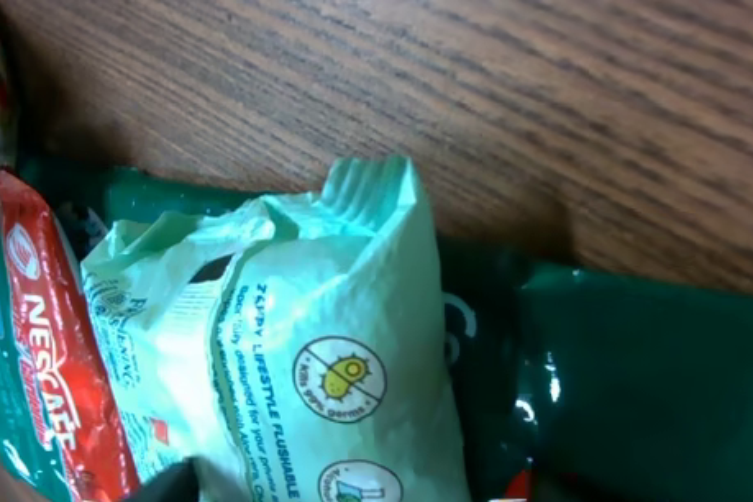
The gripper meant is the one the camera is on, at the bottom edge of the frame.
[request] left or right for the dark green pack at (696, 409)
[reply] Right.
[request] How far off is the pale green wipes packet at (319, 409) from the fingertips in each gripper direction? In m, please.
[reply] Left by 0.006 meters / up by 0.027 meters / back by 0.013 meters.
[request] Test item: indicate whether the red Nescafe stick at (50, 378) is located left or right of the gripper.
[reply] Left.
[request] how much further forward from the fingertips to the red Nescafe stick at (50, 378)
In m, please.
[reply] 0.052 meters.
